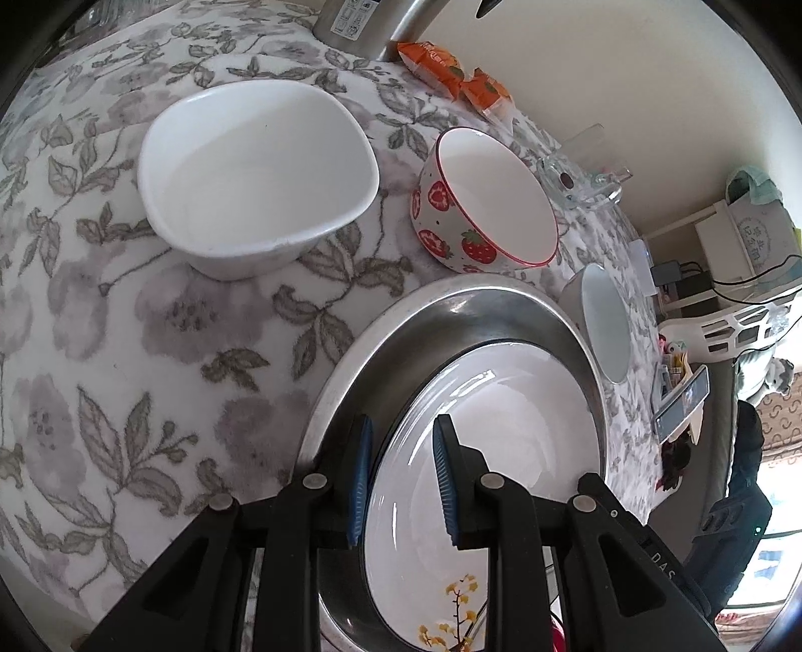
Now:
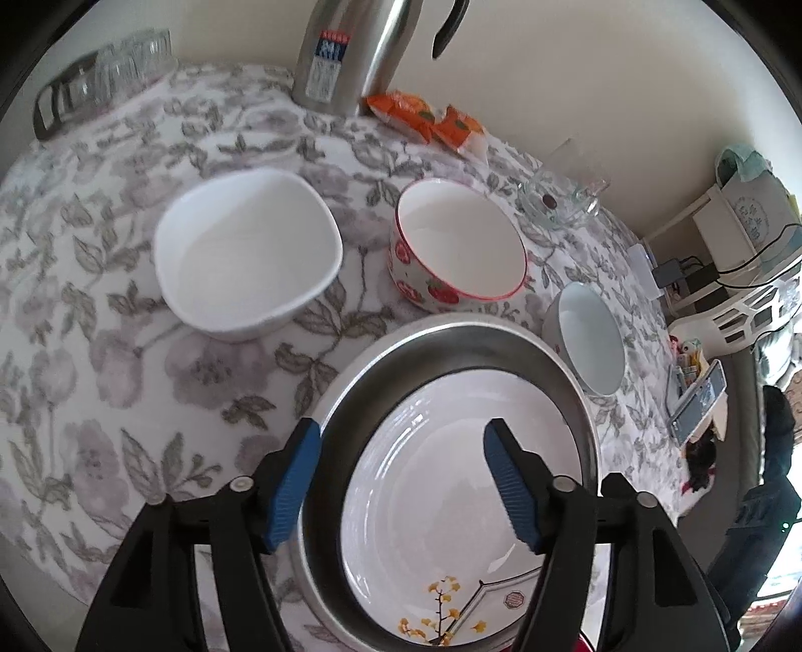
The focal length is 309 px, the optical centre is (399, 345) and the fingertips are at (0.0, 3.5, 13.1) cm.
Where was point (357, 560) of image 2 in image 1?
[377, 560]
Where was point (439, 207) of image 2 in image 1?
[476, 159]
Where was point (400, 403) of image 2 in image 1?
[437, 375]
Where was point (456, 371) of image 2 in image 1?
[494, 341]
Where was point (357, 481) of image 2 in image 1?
[384, 467]
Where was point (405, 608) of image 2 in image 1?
[422, 613]
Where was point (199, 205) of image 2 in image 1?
[203, 111]
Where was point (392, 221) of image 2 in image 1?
[428, 162]
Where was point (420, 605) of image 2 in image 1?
[437, 608]
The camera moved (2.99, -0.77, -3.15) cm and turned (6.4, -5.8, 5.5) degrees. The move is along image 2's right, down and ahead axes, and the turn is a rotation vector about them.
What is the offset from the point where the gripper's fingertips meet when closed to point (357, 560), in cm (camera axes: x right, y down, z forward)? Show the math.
Match in image 1: (377, 560)
Lens distortion: too large to triangulate
Estimated depth ≈ 11.9 cm
Right of the camera ≈ -2.0 cm
Down from the camera ≈ 10.2 cm
Offset = (right, down, depth) − fingertips = (-2.0, 10.2, 11.9) − (0.0, 3.5, 13.1) = (-2.0, 6.7, -1.2) cm
Between the fingers? no
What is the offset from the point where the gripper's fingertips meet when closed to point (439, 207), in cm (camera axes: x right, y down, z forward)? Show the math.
Match in image 1: (476, 159)
Lens distortion: large, but it has little effect on this depth
Without the rotation = (476, 159) rotated by (-6.4, 5.8, -5.5) degrees = (488, 191)
Shift in x = 488 − 439 = 49 px
Pixels from centre = 488 − 399 = 89 px
Depth = (focal length × move right − pixels from centre × move ahead) ÷ shift = (309 × 2.99 − 89 × (-3.15)) ÷ 49 = (923.91 − (-280.35)) ÷ 49 = 1204.26 ÷ 49 = 24.6 cm
Right of the camera ≈ 3.4 cm
Down from the camera ≈ -11.8 cm
Offset = (right, down, depth) − fingertips = (3.4, -11.8, 24.6) − (0.0, 3.5, 13.1) = (3.4, -15.3, 11.5) cm
Between the fingers? no
